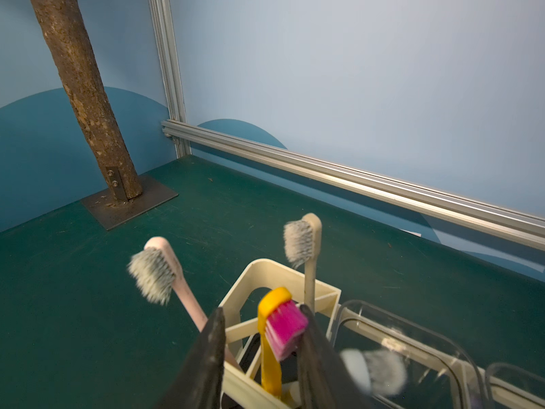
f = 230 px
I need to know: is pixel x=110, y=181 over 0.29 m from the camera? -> yes
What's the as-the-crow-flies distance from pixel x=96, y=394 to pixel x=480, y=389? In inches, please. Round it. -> 12 in
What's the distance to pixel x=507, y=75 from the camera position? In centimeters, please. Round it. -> 29 cm
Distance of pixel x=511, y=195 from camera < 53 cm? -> yes
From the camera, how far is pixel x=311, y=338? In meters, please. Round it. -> 0.08 m
